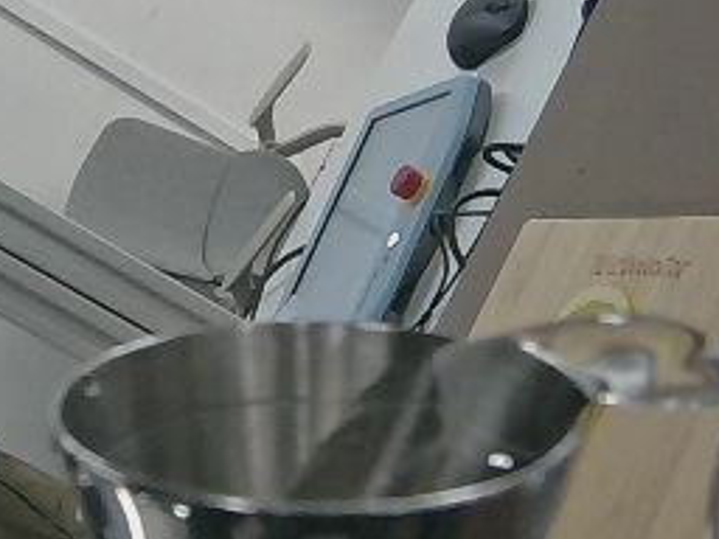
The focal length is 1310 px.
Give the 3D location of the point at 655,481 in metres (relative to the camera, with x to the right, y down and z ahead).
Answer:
(0.108, 0.078, 0.507)

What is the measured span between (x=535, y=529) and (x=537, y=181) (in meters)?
0.583

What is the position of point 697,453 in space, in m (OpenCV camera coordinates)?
(0.121, 0.066, 0.496)

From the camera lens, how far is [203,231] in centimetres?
225.6

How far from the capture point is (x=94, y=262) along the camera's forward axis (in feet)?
2.192

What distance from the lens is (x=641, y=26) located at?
0.742 meters

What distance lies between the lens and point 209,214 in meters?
2.292

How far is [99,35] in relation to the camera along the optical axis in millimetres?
2617

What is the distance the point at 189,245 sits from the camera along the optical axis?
2.208 metres

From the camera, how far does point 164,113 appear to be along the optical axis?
104.80 inches

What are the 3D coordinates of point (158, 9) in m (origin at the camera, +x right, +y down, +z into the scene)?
(-0.416, -0.540, 2.663)

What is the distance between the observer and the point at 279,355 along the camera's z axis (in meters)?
0.226

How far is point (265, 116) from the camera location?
2.479 metres
